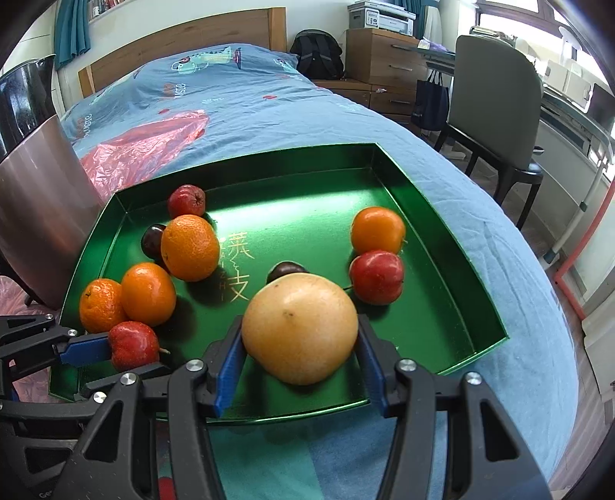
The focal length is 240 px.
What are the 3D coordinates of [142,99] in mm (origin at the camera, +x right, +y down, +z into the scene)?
(-710, -714, 704)

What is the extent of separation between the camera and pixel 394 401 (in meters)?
0.06

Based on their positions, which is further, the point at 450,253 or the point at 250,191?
the point at 250,191

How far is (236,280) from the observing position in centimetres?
15.9

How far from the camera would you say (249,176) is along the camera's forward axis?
0.23 meters

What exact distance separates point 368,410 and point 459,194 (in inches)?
8.77

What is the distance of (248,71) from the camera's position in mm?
887

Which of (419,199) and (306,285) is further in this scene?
(419,199)

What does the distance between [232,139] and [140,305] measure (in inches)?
11.11

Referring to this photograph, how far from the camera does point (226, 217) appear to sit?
20.1cm

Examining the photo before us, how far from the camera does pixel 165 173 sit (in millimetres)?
264

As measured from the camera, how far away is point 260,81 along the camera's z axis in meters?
0.80

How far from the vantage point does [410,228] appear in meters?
0.18

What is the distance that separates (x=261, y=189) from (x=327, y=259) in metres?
0.11

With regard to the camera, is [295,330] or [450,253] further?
[450,253]

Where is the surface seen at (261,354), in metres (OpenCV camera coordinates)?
(-0.016, 0.040, 0.091)

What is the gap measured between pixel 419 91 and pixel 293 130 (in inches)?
52.24

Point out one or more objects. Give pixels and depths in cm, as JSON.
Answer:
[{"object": "green tray", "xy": [451, 241], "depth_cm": 14.0}, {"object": "grapefruit", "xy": [301, 328], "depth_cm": 8.6}]
